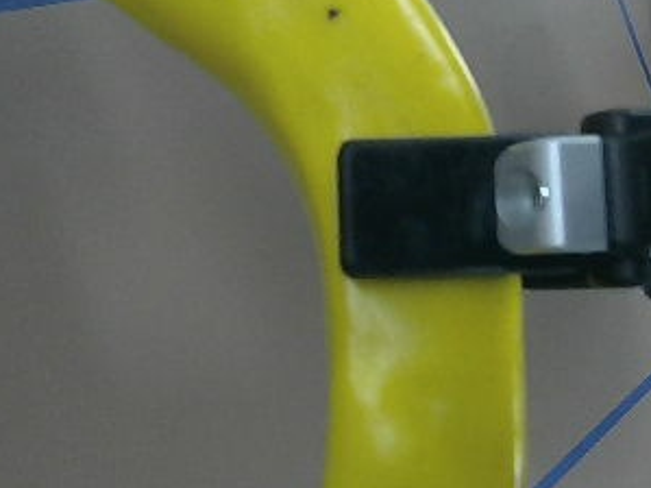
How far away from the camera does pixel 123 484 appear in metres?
0.489

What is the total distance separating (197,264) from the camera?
0.544 meters

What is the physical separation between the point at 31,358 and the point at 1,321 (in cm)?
2.2

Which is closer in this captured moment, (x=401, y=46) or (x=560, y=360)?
(x=401, y=46)

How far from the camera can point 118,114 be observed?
0.529 m

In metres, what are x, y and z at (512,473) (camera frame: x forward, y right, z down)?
(0.196, 0.036, 0.044)

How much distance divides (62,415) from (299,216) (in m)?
0.193

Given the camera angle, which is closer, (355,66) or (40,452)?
(355,66)

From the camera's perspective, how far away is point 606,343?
0.806 meters

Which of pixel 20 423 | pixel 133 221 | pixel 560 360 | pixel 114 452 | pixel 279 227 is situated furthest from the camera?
pixel 560 360

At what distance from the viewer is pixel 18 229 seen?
47.7 cm

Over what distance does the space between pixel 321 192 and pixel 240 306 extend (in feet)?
1.187

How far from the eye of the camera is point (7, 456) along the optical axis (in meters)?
0.452

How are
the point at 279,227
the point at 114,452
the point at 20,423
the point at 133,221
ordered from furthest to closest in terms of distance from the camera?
the point at 279,227, the point at 133,221, the point at 114,452, the point at 20,423

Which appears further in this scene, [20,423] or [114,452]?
[114,452]

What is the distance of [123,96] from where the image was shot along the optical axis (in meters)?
0.533

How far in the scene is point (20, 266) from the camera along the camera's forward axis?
47.4 cm

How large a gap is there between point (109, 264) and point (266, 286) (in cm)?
10.2

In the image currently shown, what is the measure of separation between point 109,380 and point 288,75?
318 millimetres

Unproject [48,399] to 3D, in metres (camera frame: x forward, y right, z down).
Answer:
(0.471, -0.127, 0.071)

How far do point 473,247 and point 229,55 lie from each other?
73 millimetres

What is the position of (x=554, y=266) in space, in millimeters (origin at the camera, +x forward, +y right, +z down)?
(170, 38, 4)

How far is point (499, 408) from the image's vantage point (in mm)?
194
